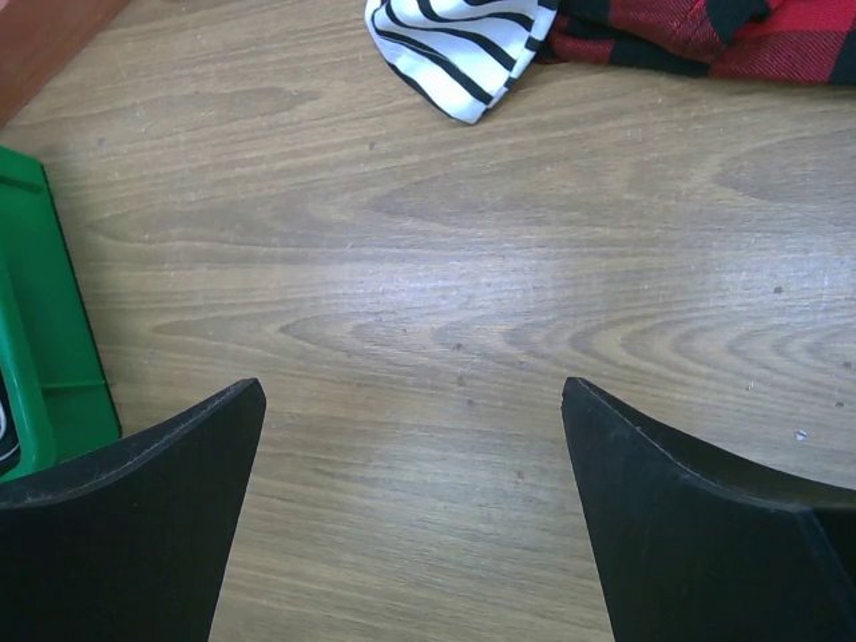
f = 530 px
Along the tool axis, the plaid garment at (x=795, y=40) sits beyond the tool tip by 11.9 centimeters.
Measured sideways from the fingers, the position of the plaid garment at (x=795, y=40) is 13.9 centimeters right.
